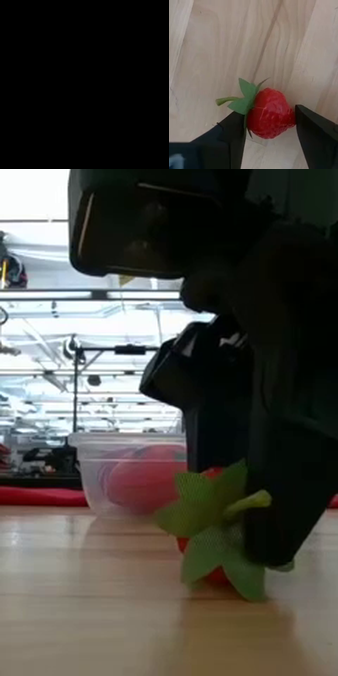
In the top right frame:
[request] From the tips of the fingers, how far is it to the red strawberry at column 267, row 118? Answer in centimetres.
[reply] 2 centimeters.
